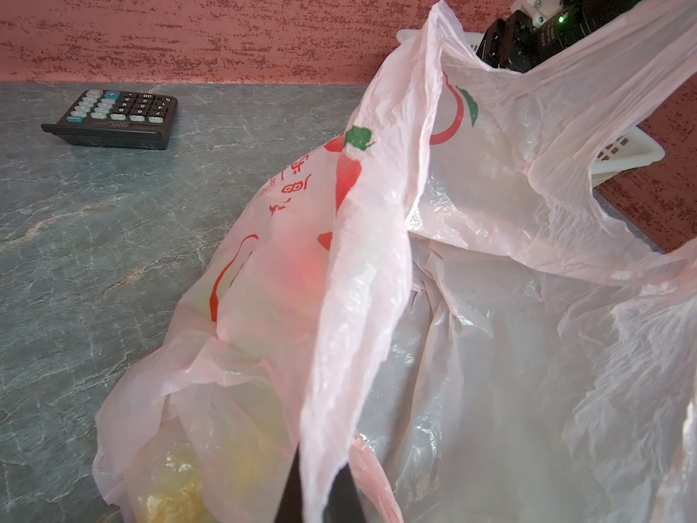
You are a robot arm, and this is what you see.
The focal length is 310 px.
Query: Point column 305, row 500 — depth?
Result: It's about 6.5 centimeters away.
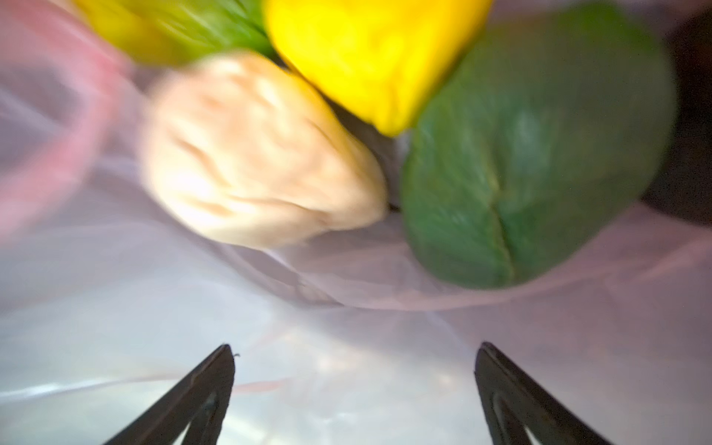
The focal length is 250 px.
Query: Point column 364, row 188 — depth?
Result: It's about 9.7 centimeters away.
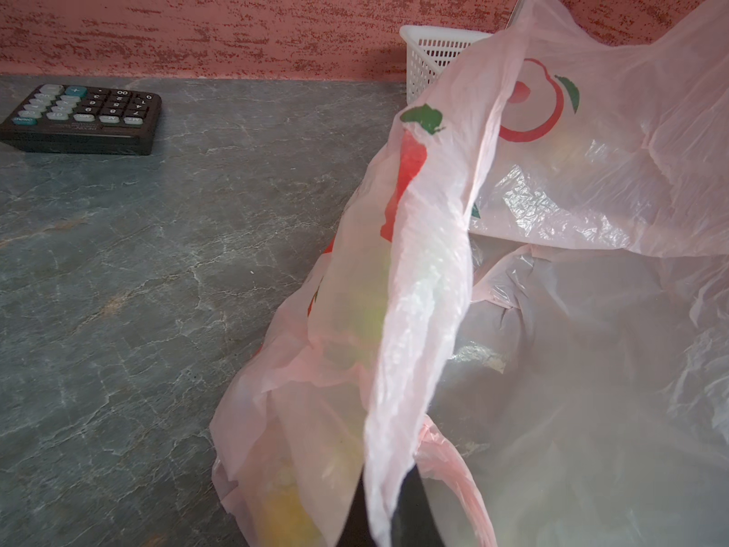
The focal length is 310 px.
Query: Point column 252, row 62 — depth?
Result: It's about 51.9 centimeters away.
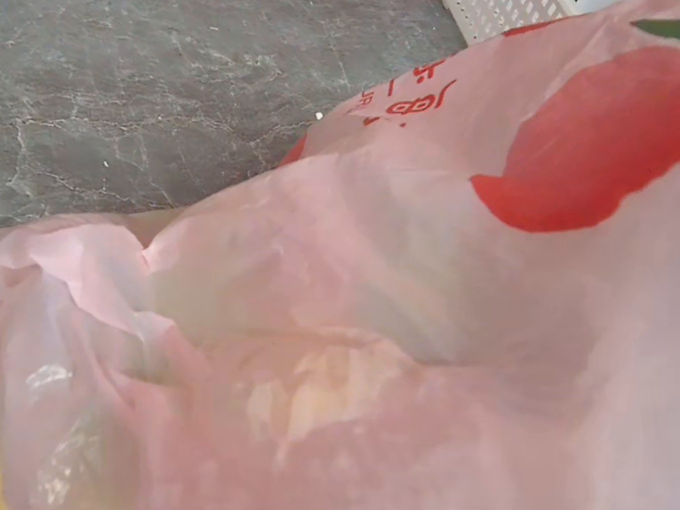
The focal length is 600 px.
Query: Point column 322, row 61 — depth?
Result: It's about 47.7 centimeters away.
